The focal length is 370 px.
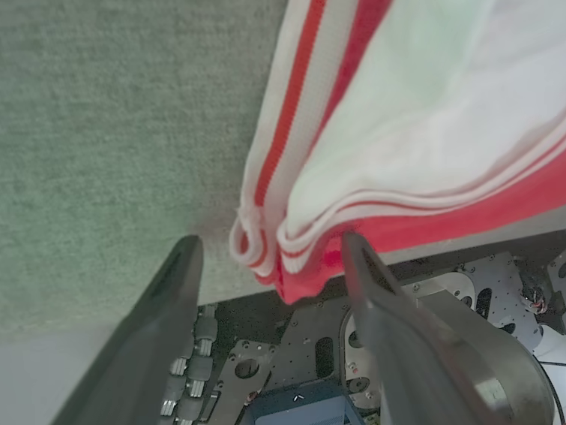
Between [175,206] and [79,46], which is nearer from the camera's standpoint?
[79,46]

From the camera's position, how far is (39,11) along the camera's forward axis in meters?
0.08

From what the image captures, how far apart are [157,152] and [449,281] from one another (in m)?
0.42

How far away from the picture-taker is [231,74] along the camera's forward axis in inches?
3.76

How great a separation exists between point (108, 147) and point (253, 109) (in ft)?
0.14

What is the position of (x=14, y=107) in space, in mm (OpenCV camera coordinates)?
(-66, -26, 87)

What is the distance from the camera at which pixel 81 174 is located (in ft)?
0.34

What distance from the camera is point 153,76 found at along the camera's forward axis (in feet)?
0.30

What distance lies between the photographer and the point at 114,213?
11.3cm

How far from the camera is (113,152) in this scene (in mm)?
101

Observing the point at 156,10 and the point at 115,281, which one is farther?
the point at 115,281

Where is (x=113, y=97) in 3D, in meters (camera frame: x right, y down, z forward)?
(-0.044, -0.030, 0.092)

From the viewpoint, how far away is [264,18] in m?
0.09

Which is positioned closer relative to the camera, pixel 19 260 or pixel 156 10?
pixel 156 10

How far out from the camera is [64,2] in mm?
76

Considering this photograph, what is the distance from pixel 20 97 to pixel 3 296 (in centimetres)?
7.0

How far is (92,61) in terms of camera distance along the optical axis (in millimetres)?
85

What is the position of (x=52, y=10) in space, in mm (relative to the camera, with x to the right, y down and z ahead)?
(-51, -45, 76)

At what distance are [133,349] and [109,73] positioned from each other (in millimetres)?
64

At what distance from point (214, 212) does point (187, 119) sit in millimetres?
34
